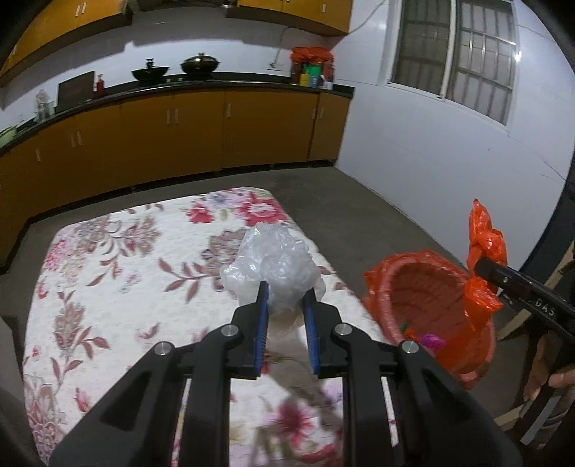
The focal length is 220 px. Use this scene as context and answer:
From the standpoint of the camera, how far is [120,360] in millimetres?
177

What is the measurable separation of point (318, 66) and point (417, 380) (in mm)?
2368

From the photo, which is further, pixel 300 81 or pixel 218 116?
pixel 300 81

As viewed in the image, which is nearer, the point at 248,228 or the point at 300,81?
the point at 248,228

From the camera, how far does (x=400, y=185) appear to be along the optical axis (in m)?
1.566

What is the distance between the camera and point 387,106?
1.448 metres

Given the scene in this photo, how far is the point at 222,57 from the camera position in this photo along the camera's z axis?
4.795 feet

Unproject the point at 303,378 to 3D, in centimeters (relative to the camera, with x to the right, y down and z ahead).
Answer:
(2.0, 16.0, 20.8)

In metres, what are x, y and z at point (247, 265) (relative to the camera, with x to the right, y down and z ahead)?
(-0.021, 0.016, 0.115)

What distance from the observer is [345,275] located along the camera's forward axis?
1.037 metres

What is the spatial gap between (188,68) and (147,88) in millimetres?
366

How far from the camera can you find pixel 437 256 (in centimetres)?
40.2

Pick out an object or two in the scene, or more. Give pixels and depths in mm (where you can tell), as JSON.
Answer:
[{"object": "crumpled clear plastic bag", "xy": [275, 268]}, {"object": "thin orange-red plastic bag", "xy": [428, 287], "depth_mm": 418}]

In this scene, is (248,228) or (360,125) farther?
(360,125)

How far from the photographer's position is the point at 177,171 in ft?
4.784

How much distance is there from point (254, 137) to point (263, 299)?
1.720 metres

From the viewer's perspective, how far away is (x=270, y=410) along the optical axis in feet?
0.573

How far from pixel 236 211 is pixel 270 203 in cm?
8.3
